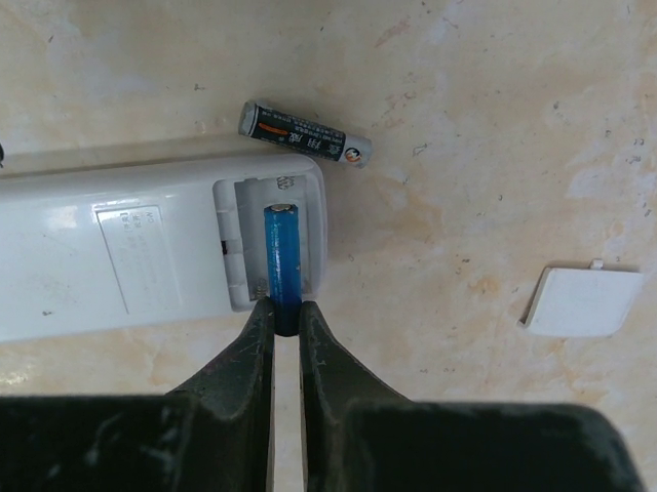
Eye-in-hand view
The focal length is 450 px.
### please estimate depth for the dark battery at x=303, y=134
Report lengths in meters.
Approximately 0.135 meters

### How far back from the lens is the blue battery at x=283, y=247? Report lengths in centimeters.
Approximately 13.0 centimeters

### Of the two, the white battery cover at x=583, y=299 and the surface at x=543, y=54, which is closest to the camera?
The surface at x=543, y=54

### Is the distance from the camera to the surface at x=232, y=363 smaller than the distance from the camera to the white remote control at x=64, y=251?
Yep

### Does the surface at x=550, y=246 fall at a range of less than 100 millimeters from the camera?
Nope

